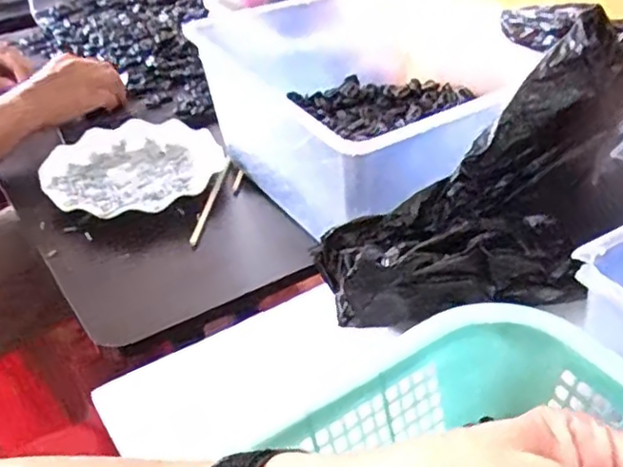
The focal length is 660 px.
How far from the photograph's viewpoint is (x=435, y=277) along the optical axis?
452mm

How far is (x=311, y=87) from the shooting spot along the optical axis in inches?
30.91

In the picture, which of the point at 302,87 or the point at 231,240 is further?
the point at 302,87

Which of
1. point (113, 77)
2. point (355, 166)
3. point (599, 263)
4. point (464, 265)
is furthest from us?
point (113, 77)

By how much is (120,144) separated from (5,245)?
181 mm

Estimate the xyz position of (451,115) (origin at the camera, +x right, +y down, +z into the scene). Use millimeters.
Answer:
(109, -91, 521)

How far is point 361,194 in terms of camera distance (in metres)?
0.520

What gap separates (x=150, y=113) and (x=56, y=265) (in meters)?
0.273

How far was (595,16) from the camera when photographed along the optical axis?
53.7 centimetres

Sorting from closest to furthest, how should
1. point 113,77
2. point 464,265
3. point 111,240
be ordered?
point 464,265, point 111,240, point 113,77

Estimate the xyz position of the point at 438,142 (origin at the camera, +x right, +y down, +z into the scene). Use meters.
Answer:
(0.101, -0.071, 0.527)

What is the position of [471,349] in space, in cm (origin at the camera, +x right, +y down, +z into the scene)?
(9.0, 6.6, 36.4)

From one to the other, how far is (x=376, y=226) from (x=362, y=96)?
27.1 centimetres

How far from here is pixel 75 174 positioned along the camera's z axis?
2.292 feet

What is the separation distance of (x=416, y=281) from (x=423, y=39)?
44.7 centimetres

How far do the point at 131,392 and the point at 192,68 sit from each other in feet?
1.691

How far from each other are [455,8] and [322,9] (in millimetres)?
160

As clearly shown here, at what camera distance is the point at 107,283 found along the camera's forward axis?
608 millimetres

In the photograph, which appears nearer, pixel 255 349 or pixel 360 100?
pixel 255 349

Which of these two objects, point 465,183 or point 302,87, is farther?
point 302,87

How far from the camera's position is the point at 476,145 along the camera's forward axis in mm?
539

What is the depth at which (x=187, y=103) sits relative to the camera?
2.744 ft

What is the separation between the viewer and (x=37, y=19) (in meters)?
1.061
